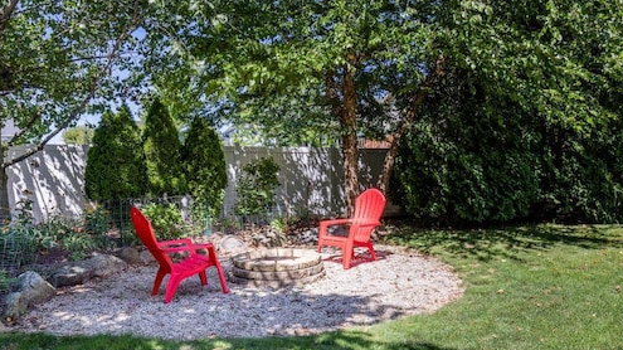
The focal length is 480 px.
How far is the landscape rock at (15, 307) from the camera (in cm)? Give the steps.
Endpoints: (11, 292), (11, 322)
True size ~ 23.8 cm
Apparent size = 322 - 292 = 30 px
Depth = focal length * true size / apparent size = 480 * 23.8 / 30 = 380.8 cm
